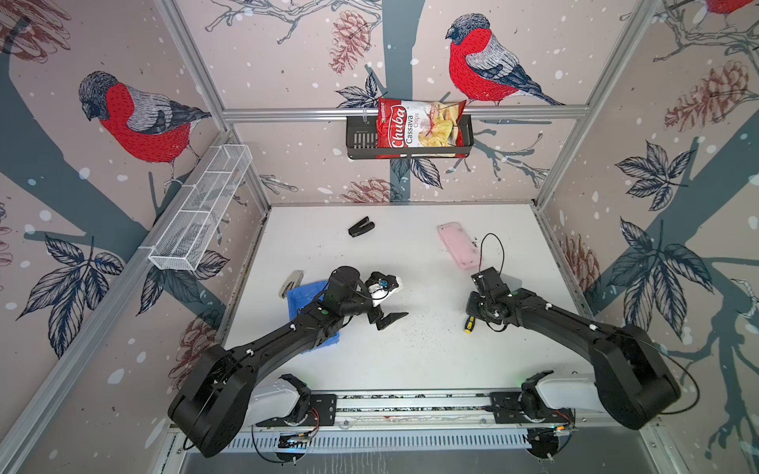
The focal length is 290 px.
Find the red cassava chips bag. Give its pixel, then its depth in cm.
(401, 124), 89.2 cm
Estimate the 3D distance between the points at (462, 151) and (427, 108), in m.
0.177
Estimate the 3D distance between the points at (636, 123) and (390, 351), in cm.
92.5
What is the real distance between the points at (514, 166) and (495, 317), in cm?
71.3
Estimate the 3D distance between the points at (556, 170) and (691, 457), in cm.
88.6
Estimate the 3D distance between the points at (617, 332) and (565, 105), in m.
0.784
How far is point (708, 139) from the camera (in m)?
0.602
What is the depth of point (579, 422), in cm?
73.2
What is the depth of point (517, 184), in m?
1.211
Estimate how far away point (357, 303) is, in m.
0.698
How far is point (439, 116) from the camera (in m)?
0.866
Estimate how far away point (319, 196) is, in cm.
124.7
